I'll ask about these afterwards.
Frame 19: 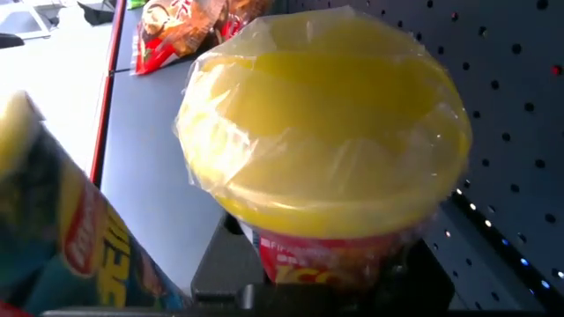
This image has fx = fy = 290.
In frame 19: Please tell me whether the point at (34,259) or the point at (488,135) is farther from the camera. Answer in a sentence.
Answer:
Of the point at (34,259) and the point at (488,135), the one farther from the camera is the point at (488,135).
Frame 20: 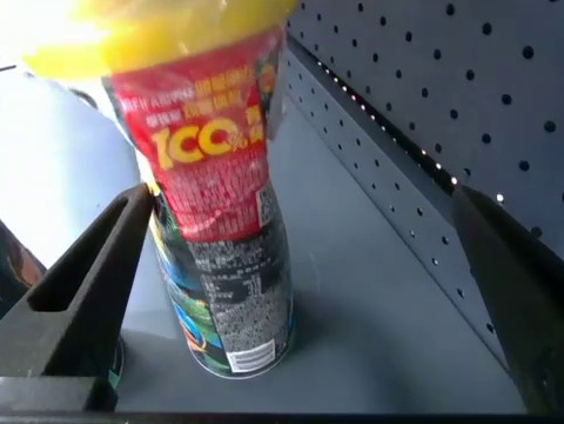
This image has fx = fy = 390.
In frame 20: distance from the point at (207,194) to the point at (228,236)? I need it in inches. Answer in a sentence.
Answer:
From the point at (207,194) to the point at (228,236) it is 0.8 inches.
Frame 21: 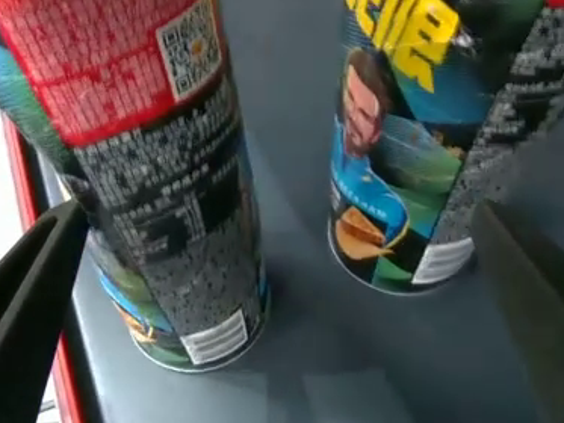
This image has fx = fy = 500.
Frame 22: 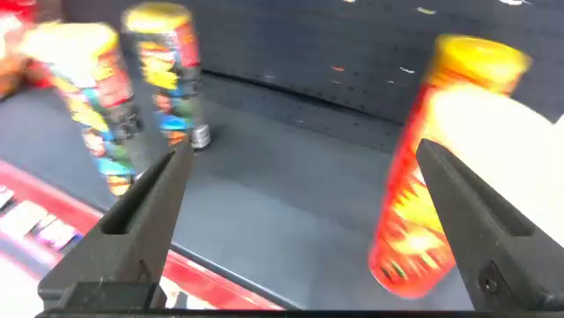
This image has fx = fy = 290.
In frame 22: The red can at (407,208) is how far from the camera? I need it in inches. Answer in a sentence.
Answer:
The distance between the lens and the red can at (407,208) is 9.2 inches.
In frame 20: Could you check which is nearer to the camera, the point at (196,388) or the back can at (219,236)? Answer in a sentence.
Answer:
The point at (196,388) and the back can at (219,236) differ in depth, and the closer of them is the back can at (219,236).
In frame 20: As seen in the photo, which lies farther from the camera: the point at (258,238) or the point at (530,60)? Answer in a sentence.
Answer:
Ranking the point at (258,238) and the point at (530,60) by depth, the farther comes out as the point at (530,60).
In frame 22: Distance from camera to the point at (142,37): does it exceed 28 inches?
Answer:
no
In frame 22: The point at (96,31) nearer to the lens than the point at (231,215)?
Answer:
yes
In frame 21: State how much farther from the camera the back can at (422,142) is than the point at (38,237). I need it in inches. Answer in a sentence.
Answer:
The depth offset of the back can at (422,142) relative to the point at (38,237) is 1.7 inches.
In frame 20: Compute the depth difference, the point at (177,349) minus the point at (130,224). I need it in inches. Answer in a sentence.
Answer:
The difference in camera distance, the point at (177,349) minus the point at (130,224), is 4.7 inches.
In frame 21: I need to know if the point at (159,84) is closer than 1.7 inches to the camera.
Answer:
no
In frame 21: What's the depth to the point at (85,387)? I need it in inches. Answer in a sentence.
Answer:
The z-distance from the camera to the point at (85,387) is 8.2 inches.
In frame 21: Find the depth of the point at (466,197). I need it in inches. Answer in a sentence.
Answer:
The camera sees the point at (466,197) at a depth of 6.4 inches.
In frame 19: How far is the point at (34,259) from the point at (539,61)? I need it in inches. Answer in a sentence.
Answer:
The straight-line distance between the point at (34,259) and the point at (539,61) is 9.0 inches.
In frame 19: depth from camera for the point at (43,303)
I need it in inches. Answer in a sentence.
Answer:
The distance from the camera to the point at (43,303) comes out to 3.4 inches.
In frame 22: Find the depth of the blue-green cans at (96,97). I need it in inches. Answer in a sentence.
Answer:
In camera coordinates, the blue-green cans at (96,97) have a depth of 10.9 inches.
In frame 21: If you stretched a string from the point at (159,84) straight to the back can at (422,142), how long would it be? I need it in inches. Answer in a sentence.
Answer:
Between the point at (159,84) and the back can at (422,142), the distance is 3.2 inches.
